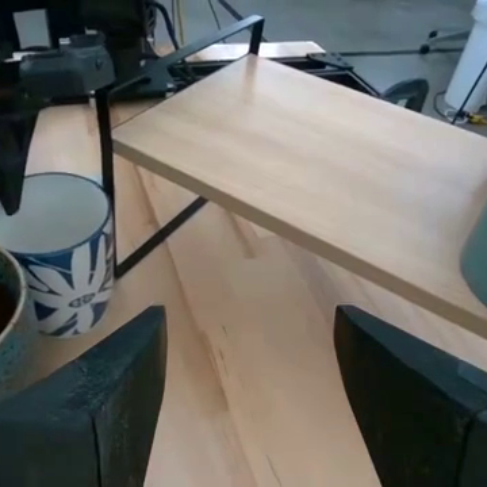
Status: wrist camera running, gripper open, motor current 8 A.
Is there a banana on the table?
No, there isn't.
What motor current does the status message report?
The motor current is 8 A.
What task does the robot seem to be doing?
Possibly moving or arranging cups around a small shelf.
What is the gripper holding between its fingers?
Nothing, it's open and empty.
Q: fingertip offset to the sloping board near (353,163) in gripper frame? A rough figure will do.
You'd move 8 centimetres right, 0 centimetres up and 21 centimetres forward.
